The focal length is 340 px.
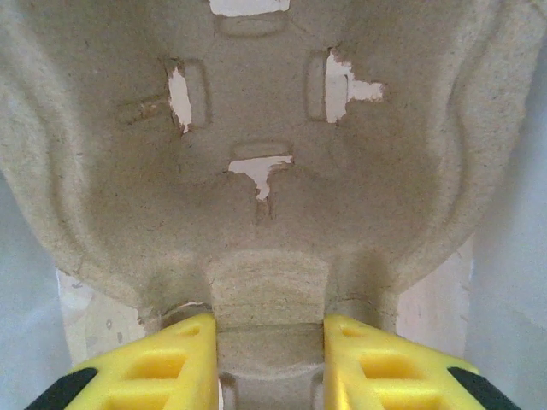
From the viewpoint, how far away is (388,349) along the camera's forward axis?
7.0cm

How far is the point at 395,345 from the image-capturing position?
0.071 m

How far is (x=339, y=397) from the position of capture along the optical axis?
6.2cm

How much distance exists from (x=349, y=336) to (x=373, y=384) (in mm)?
19

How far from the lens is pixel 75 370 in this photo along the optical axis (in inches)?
2.44

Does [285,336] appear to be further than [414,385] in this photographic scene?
Yes

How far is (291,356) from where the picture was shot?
79mm

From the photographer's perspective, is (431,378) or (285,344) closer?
(431,378)

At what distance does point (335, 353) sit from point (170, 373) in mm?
35

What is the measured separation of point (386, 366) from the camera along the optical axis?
0.232 feet

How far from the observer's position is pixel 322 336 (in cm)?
8.2

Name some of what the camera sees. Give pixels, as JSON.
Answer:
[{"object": "cardboard cup carrier", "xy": [273, 171]}]

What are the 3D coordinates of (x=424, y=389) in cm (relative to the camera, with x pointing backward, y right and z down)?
(-5.7, 2.7, 3.1)

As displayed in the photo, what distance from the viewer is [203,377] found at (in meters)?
0.062

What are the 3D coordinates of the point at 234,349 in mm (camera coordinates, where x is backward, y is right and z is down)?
(-81, -8, 35)

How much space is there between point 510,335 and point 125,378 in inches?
9.93

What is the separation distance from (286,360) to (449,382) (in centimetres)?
3.5
